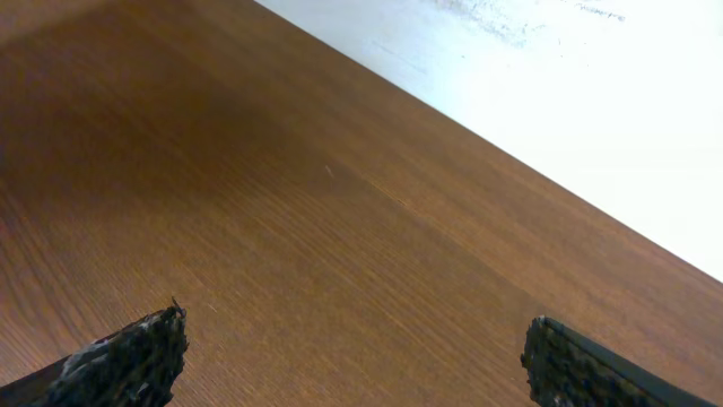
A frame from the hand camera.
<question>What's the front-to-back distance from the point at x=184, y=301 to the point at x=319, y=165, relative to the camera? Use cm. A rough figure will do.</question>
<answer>9 cm</answer>
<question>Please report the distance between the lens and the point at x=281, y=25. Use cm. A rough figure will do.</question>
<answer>51 cm</answer>
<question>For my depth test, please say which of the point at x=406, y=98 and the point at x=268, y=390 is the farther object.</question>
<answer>the point at x=406, y=98</answer>
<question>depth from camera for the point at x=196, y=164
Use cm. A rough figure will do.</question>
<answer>37 cm</answer>
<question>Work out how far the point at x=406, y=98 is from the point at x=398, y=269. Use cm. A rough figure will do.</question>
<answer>23 cm</answer>
